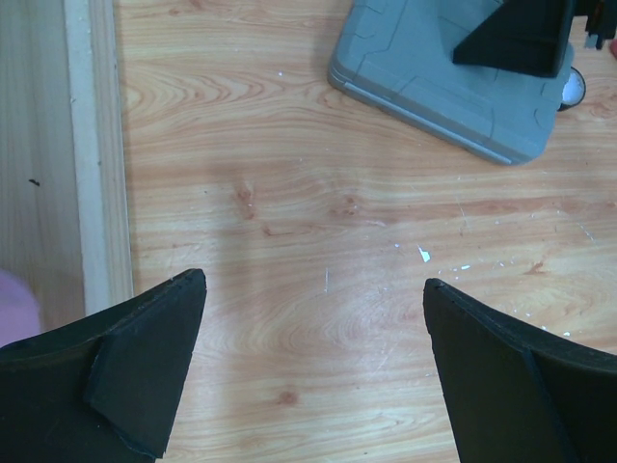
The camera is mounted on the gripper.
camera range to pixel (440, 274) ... 35 cm
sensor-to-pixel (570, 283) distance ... 37 cm
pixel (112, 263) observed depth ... 26 cm
